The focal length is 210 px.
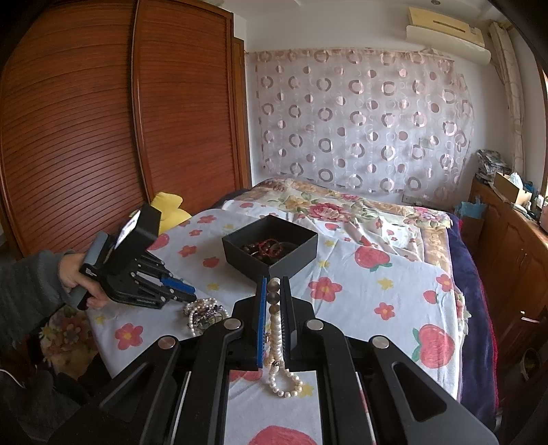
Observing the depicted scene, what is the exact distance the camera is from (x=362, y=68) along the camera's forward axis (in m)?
1.399

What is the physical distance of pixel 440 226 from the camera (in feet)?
3.062

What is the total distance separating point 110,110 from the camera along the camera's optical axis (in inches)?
23.30

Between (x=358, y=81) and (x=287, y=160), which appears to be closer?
(x=358, y=81)

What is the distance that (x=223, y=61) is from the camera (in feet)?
3.326

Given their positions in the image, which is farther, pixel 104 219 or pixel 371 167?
pixel 371 167

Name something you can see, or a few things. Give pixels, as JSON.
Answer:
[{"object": "pearl necklace", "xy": [276, 337]}]

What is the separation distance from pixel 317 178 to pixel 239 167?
1014 mm

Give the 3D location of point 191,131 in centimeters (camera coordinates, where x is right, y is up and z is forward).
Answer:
(-45.4, 55.1, 101.9)

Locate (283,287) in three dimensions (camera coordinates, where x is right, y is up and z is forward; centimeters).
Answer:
(0.5, -3.0, 10.8)

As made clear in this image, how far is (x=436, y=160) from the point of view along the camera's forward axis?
4.755ft

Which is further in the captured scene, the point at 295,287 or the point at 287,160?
the point at 287,160

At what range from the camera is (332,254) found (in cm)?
41.5

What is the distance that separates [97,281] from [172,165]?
3.066ft

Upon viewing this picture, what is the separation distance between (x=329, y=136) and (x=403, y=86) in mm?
935

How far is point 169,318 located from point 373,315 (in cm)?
31.5

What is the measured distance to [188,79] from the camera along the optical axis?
2.831 ft

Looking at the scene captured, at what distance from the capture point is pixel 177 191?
104.9 cm
